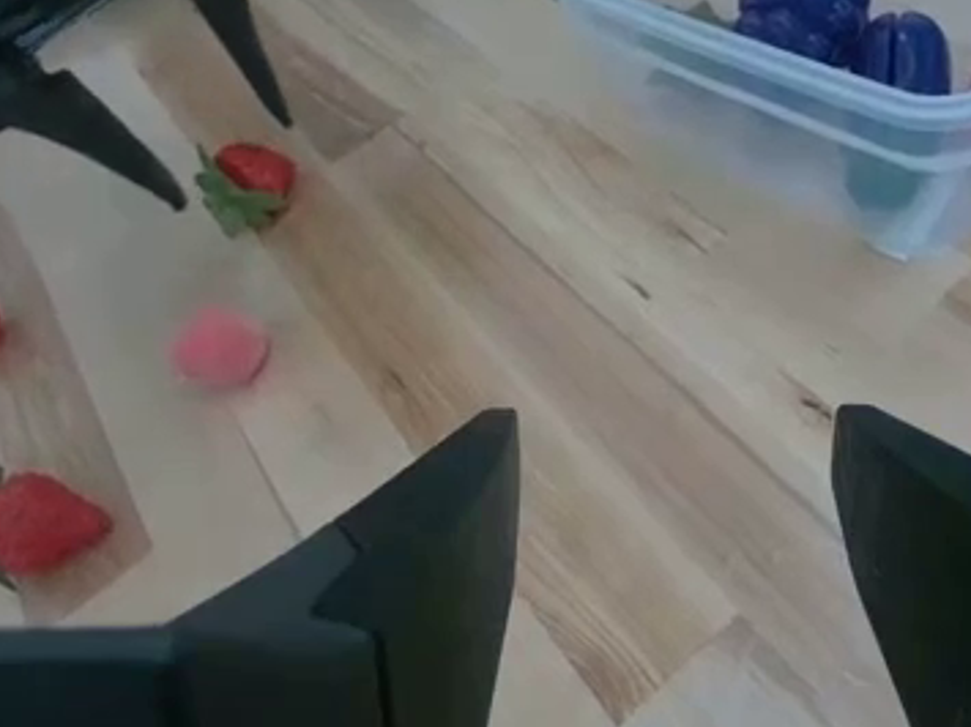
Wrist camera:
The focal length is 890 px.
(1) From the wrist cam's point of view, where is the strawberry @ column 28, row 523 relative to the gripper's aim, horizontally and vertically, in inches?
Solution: Left: 7.7 inches; down: 4.6 inches
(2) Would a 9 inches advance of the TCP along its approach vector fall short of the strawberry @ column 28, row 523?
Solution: Nope
